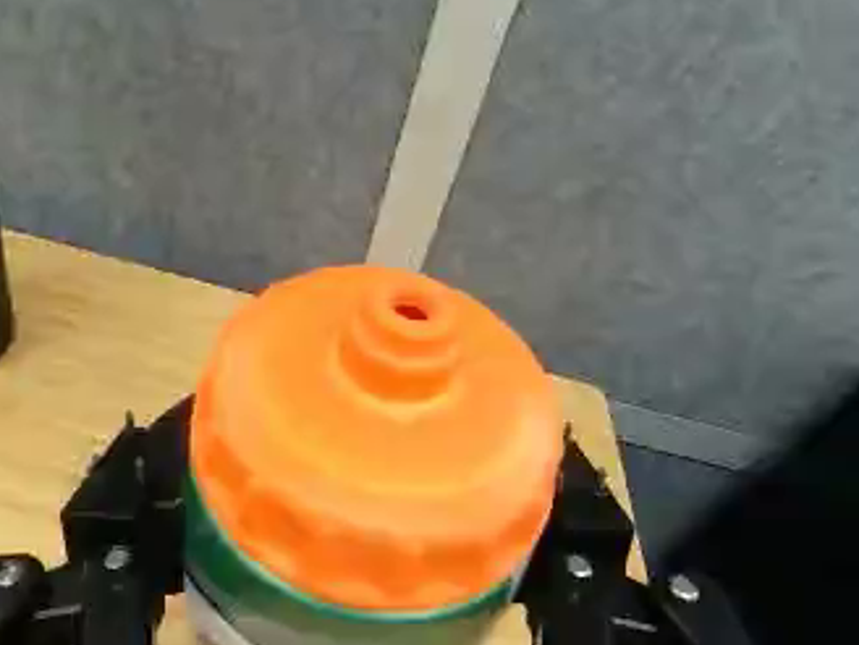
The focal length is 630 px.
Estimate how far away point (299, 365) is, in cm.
10.2
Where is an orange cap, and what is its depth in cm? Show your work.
Location: (378, 423)
Opposite edges: (194, 406), (555, 471)
Size in pixels = √((555 - 194)² + (471 - 406)²) = 367 px
Real size ≈ 6.1 cm
Depth = focal length · real size / size in pixels = 630 · 6.1 / 367 = 10.5 cm
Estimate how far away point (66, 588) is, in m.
0.12
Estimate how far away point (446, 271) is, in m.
0.45
